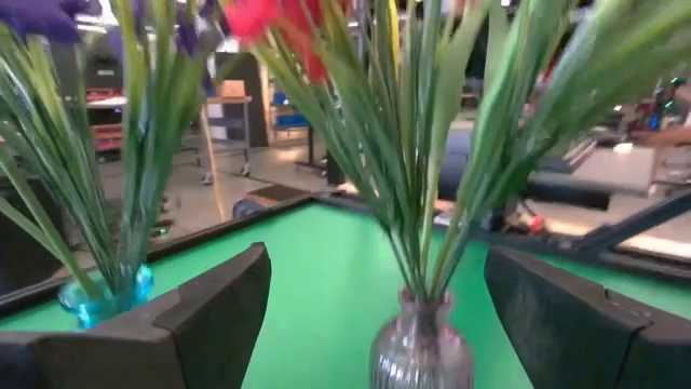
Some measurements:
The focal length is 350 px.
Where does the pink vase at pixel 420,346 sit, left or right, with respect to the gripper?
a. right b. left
a
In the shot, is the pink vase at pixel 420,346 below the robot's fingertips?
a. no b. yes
b
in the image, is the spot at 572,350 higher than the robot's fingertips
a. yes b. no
b
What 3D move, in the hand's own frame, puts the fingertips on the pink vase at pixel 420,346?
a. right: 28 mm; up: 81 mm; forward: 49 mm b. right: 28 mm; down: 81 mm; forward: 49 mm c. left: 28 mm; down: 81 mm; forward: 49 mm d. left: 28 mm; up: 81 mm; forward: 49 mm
b
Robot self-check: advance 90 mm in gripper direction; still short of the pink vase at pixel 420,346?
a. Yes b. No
b
